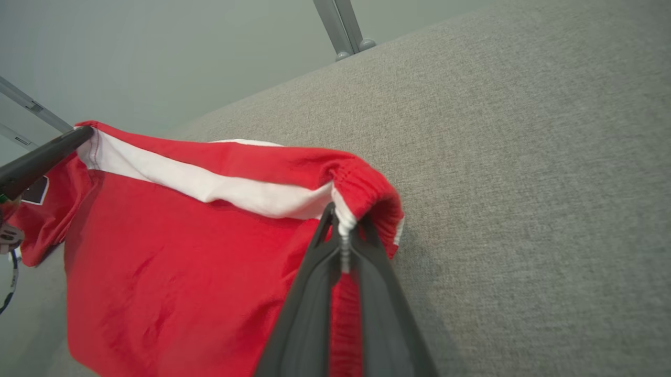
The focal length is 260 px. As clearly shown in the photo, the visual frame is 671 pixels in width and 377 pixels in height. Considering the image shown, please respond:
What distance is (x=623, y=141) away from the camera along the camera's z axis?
0.121m

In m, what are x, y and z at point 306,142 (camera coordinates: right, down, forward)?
(-0.024, -0.037, 0.215)

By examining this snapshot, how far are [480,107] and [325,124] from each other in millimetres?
115

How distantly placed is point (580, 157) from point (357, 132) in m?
0.130

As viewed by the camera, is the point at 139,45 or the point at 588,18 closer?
the point at 588,18

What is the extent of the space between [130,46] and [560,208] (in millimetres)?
786

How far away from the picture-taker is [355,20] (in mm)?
513

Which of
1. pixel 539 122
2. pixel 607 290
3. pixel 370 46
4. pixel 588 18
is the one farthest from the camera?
pixel 370 46

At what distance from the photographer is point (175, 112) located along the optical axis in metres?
0.706

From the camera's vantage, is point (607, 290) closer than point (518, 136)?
Yes

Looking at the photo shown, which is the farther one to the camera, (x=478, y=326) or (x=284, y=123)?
(x=284, y=123)

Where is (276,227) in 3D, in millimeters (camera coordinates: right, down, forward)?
(-38, 27, 166)

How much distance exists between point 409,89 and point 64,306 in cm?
37.4

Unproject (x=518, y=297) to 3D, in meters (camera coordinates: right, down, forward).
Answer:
(0.076, 0.046, 0.105)

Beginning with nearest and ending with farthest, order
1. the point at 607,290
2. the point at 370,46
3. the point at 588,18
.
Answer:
1. the point at 607,290
2. the point at 588,18
3. the point at 370,46

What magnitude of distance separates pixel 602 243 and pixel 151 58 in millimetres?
785

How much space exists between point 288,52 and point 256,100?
307 mm

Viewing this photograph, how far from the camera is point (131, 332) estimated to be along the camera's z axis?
16.6 cm

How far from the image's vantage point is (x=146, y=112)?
0.707 m

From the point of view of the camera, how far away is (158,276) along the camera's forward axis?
0.598 feet

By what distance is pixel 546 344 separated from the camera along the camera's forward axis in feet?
0.309

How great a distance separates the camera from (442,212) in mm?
136

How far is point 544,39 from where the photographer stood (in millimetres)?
181
